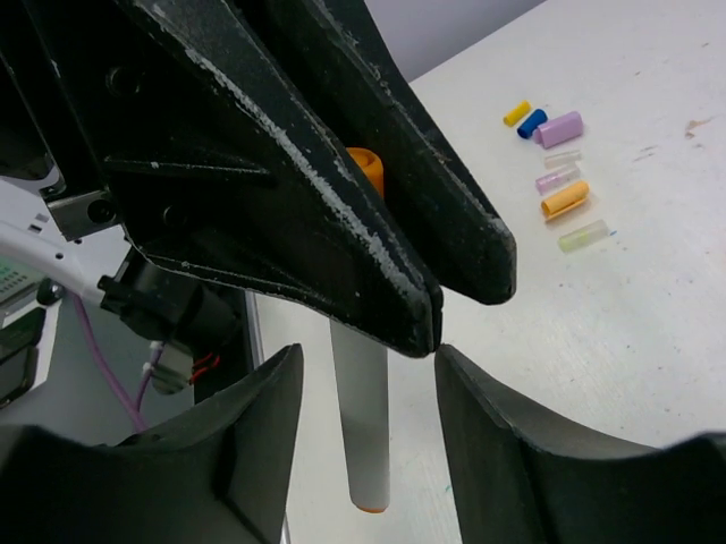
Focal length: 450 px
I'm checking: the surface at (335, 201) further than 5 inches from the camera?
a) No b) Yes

a

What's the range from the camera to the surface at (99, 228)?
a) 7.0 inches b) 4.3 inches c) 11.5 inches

b

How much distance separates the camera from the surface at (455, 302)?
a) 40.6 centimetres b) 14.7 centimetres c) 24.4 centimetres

a

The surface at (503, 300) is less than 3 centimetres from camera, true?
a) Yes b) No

b

